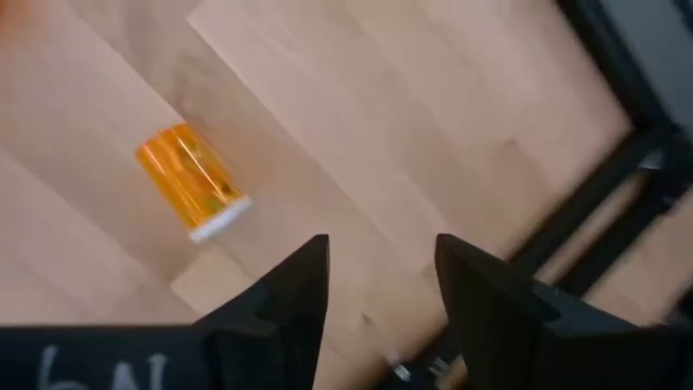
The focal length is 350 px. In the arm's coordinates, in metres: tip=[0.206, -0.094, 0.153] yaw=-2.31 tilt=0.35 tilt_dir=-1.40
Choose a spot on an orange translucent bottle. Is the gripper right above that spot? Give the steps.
Orange translucent bottle: pixel (186, 171)
Going straight down, the gripper lands at: (314, 202)
Offset right in the image ≈ -0.083 m
Offset up in the image ≈ 0.024 m
Image right, in the arm's axes = (cos(yaw), sin(yaw)) = (cos(-2.31), sin(-2.31)) = (-0.674, -0.739)
Image up, in the arm's axes = (-sin(yaw), cos(yaw)) = (0.739, -0.674)
Move = offset right * image right + offset up * image up = -0.083 * (-0.674, -0.739) + 0.024 * (0.739, -0.674) = (0.074, 0.045) m
New position = tip + move = (0.206, -0.094) + (0.074, 0.045) = (0.280, -0.049) m
Distance to move = sqrt(0.074^2 + 0.045^2) = 0.087 m
Lined up (within 0.02 m)? 0.087 >= 0.02, so no
